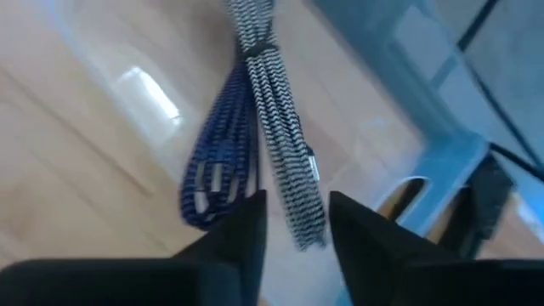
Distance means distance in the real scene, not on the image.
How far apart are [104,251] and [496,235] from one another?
0.305 meters

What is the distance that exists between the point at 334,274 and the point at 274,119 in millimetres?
132

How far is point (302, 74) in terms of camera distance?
193 millimetres

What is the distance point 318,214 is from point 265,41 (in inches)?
2.86

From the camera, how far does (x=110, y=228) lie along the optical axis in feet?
0.468

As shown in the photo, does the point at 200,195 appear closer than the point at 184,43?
Yes

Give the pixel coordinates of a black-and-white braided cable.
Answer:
[285, 127]

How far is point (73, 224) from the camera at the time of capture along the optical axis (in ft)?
0.449

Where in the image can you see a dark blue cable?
[216,161]

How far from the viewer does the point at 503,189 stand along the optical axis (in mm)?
238

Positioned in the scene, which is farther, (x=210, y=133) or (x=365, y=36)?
(x=365, y=36)

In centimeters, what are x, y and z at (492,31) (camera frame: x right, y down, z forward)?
(23.2, -13.0, 29.0)

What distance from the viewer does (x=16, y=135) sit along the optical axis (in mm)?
132

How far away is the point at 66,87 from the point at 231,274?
0.474 feet

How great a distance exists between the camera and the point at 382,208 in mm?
207

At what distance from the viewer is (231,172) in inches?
4.05

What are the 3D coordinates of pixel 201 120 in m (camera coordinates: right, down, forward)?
(-0.043, -0.021, 0.166)

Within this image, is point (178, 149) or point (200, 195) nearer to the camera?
point (200, 195)

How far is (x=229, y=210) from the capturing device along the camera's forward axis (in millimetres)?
101
